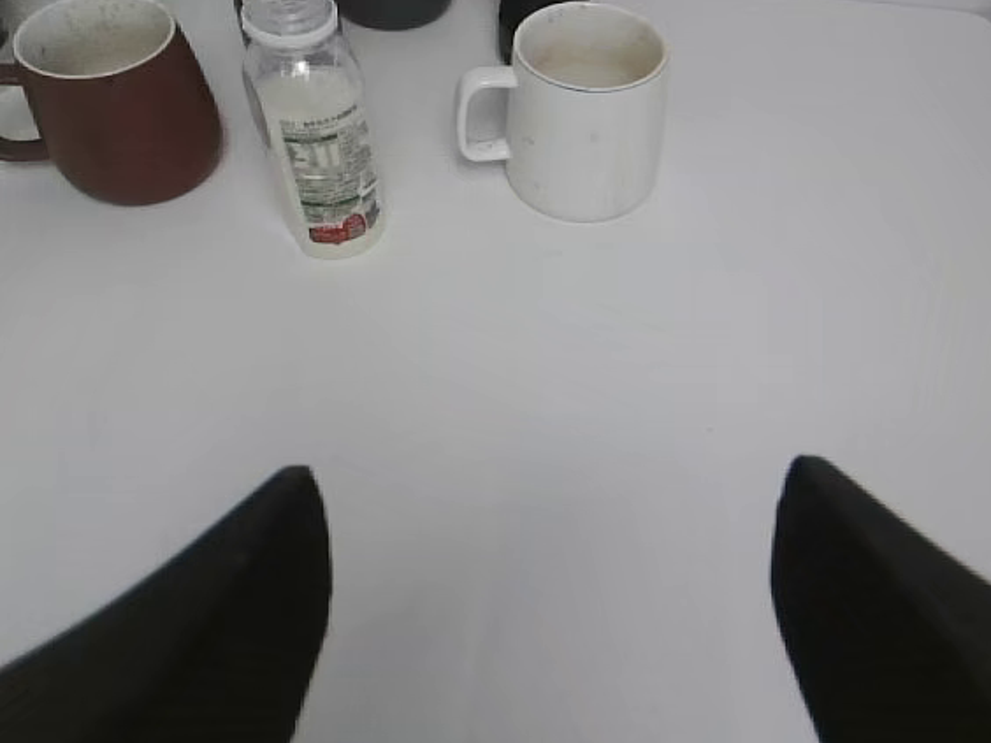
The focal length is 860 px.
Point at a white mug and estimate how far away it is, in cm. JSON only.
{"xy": [571, 162], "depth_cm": 45.2}
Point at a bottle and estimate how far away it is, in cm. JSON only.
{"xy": [303, 71], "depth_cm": 36.4}
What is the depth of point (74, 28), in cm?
45.5
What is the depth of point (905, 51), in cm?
59.7
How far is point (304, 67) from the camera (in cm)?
36.3
